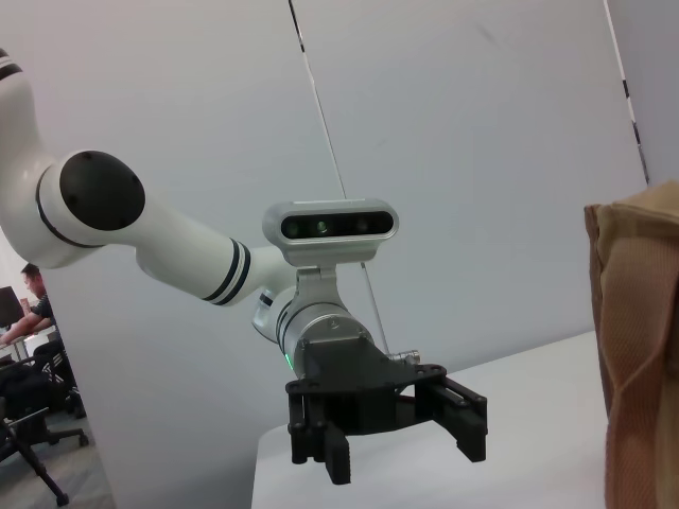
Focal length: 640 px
What's the z-distance of the spot at <455, 278> from the camera? 35.2 inches
Range to the spot at <9, 353>? 194.6 inches
Camera-to-spot at <401, 185> range? 34.3 inches
